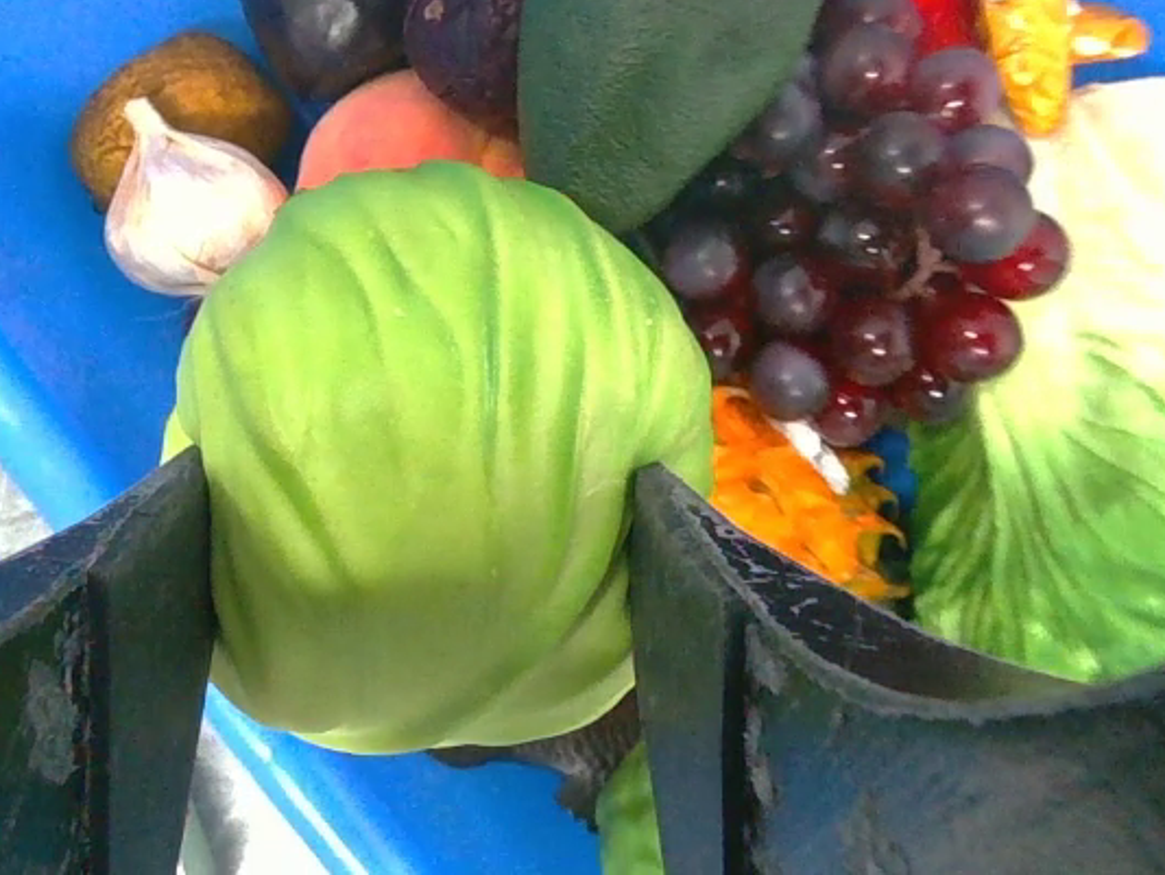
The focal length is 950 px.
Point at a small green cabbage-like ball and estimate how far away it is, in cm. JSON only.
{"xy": [443, 372], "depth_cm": 12.1}
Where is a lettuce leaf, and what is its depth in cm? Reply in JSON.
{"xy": [1157, 524], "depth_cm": 19.8}
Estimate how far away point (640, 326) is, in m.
0.135
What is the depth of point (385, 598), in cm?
12.1
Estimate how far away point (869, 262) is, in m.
0.214
